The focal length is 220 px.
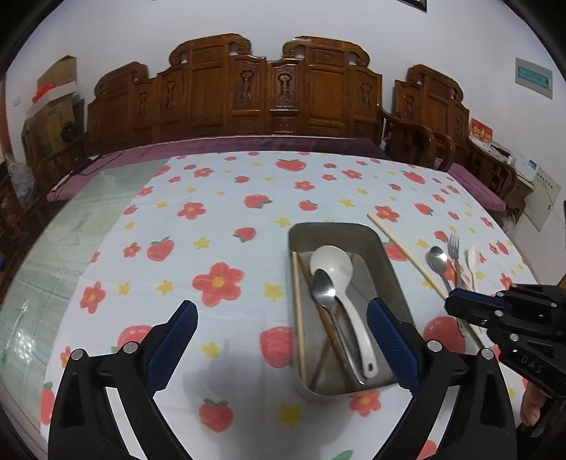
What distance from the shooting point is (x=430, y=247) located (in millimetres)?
339

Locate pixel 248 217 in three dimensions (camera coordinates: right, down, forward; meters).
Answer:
(-0.061, -0.041, 0.380)

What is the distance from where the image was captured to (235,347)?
0.213 meters

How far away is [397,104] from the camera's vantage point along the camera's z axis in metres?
1.052

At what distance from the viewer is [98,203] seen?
1.392 feet

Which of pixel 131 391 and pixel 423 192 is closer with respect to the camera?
pixel 131 391

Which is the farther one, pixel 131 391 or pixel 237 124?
pixel 237 124

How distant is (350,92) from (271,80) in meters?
0.472

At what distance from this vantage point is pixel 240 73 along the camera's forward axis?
97.6 cm

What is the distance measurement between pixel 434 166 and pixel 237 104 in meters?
1.108

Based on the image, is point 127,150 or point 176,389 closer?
point 176,389

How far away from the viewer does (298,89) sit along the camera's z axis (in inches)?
40.67

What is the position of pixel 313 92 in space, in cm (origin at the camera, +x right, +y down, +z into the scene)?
(18.1, -85.7, 104.3)

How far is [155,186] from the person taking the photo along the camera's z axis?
470 mm

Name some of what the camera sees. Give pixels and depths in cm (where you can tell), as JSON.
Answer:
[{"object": "white plastic spoon", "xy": [472, 260]}, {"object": "steel spoon", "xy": [437, 260], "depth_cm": 29.2}, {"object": "tablecloth", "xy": [212, 230], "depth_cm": 35.2}, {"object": "pale chopstick", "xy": [407, 252], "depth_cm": 32.7}, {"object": "white ladle spoon", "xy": [336, 272], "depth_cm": 27.0}, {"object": "fork", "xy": [454, 249], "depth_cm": 33.4}]

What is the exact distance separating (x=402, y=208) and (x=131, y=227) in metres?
0.568

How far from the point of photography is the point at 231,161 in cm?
56.7

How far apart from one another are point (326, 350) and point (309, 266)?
0.120 m
